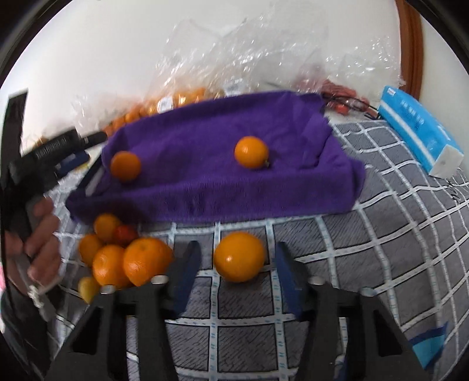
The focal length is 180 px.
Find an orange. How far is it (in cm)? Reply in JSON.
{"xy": [240, 254], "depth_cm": 10.5}
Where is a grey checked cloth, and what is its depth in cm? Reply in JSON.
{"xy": [217, 341], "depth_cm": 8.8}
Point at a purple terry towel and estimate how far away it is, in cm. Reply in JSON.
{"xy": [181, 134], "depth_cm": 26.7}
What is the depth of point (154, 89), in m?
0.35
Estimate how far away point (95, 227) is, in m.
0.14
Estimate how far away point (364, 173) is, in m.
0.15
